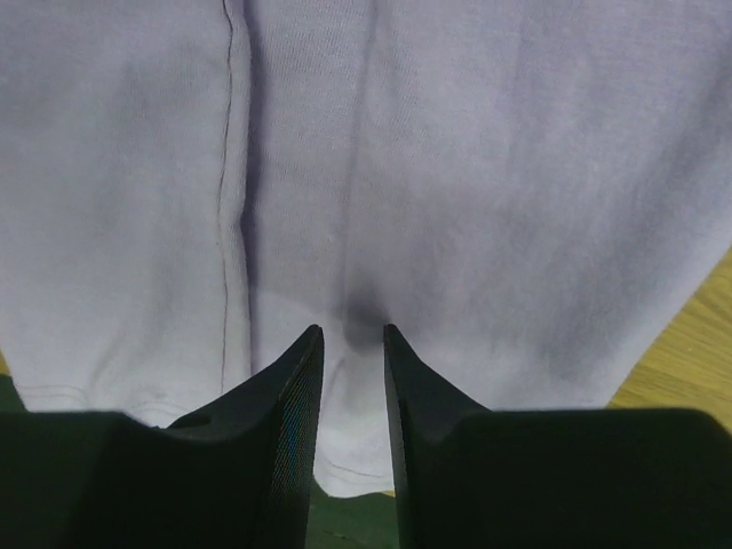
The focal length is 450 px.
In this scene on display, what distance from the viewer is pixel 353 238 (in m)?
0.143

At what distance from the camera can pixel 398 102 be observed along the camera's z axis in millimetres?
114

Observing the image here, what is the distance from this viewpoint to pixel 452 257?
140 mm

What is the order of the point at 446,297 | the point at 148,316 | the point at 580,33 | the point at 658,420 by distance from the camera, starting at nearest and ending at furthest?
1. the point at 658,420
2. the point at 580,33
3. the point at 446,297
4. the point at 148,316

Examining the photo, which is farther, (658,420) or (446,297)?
(446,297)

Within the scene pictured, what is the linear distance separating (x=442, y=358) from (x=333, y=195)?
0.075m

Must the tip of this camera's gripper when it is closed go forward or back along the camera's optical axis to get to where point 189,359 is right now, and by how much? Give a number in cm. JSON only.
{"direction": "forward", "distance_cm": 3.6}

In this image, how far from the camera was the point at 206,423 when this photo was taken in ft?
0.238

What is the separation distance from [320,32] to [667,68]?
80mm

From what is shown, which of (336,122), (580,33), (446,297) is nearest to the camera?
(580,33)

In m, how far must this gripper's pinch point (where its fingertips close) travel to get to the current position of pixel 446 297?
0.034

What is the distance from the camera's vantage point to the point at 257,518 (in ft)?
0.219

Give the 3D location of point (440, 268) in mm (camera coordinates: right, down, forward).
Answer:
(23, -3, 143)

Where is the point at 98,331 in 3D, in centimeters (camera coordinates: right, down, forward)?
(-11.1, 2.2, 18.4)

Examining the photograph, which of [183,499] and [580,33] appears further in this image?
[580,33]

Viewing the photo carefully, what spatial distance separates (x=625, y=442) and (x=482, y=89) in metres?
0.096

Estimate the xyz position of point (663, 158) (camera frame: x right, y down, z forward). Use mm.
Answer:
(74, -30, 112)

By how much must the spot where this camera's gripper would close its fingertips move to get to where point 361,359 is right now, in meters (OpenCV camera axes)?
(0.003, 0.012, 0.027)

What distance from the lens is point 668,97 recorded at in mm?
105

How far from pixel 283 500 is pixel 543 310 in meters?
0.103

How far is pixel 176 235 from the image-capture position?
148 millimetres

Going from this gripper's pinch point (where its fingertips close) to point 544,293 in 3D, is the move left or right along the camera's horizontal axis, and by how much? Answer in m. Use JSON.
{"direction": "right", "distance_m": 0.062}

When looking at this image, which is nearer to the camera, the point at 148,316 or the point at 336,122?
the point at 336,122

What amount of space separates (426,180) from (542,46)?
0.042 meters

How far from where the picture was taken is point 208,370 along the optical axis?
0.614ft

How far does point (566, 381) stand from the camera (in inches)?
6.39

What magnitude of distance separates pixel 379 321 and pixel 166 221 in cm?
7.9
